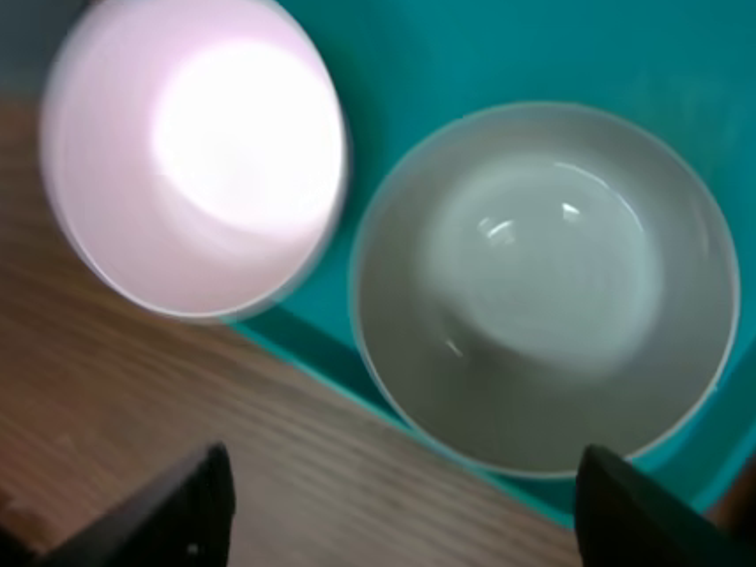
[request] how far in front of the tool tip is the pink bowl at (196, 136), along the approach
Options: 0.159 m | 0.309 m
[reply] 0.159 m
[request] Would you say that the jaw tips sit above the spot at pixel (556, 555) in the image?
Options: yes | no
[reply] yes
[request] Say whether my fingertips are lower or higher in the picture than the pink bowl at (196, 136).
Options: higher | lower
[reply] lower
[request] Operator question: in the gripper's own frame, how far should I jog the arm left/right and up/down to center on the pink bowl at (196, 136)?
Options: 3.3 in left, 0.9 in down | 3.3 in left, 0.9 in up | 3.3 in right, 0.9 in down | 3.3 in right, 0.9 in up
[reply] 3.3 in left, 0.9 in up
